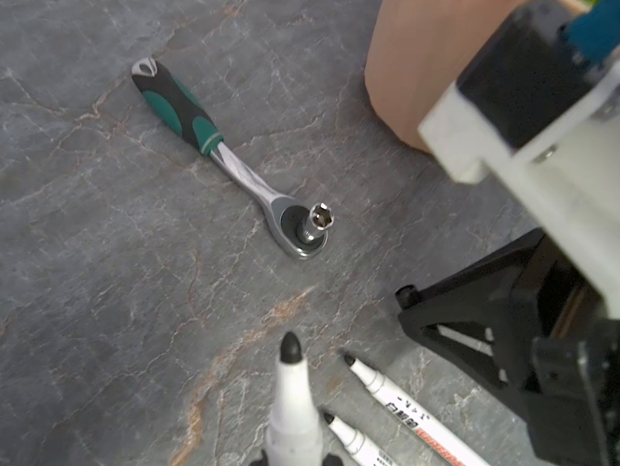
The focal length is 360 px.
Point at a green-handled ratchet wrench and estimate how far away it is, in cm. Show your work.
Location: (300, 224)
Edge pixels: (138, 61), (323, 245)
Span in the image = √((323 - 138)² + (245 - 61)²) = 261 px
Actual span ≈ 15.3 cm
Distance from the camera = focal length × actual span / span in the image = 360 × 15.3 / 261 = 21.1 cm
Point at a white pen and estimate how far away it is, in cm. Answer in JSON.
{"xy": [415, 417], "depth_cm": 20.2}
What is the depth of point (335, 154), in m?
0.249
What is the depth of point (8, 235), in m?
0.191
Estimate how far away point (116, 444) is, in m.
0.179
